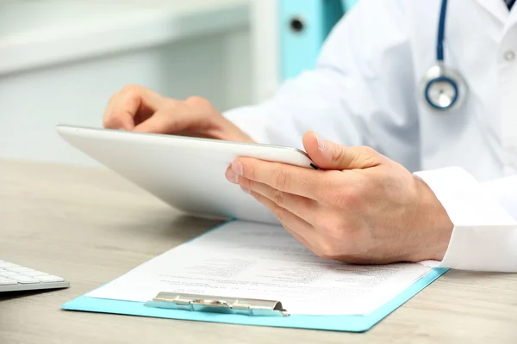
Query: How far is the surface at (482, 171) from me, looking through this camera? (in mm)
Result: Maybe 1258 mm.
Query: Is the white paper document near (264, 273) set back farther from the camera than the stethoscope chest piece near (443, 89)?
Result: No.
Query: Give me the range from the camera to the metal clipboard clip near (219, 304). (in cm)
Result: Maybe 85.4 cm.
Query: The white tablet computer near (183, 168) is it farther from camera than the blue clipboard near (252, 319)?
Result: Yes.
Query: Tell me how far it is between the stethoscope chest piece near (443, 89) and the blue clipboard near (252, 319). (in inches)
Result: ~19.5 in
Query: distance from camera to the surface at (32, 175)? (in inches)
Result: Around 51.6 in.
